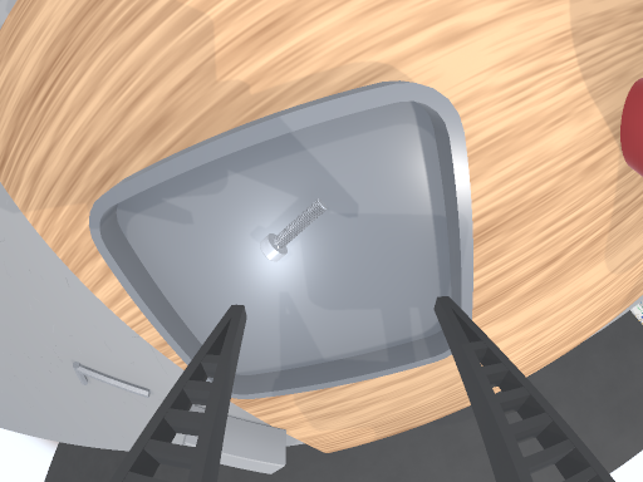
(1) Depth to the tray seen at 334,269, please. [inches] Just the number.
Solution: 5.8
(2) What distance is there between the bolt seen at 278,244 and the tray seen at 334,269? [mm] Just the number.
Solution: 33
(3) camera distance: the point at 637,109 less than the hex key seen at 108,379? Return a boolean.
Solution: True
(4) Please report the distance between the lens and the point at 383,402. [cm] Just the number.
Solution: 22.3
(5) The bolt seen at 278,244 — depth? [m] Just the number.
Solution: 0.129
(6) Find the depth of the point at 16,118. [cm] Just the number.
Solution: 9.7
